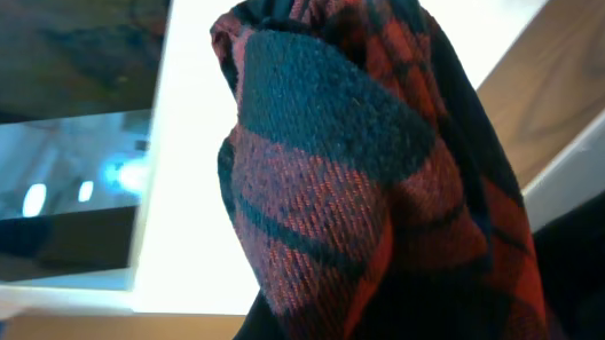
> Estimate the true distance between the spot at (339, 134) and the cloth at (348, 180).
Approximately 0.8 cm
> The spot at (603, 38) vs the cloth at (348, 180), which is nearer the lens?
The cloth at (348, 180)
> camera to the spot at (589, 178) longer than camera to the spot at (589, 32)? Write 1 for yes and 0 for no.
0
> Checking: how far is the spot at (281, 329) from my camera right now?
Approximately 6.2 cm
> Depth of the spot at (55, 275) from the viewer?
Approximately 79.3 cm
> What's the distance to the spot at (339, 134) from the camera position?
Approximately 6.3 cm
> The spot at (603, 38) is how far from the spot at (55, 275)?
Approximately 97.7 cm
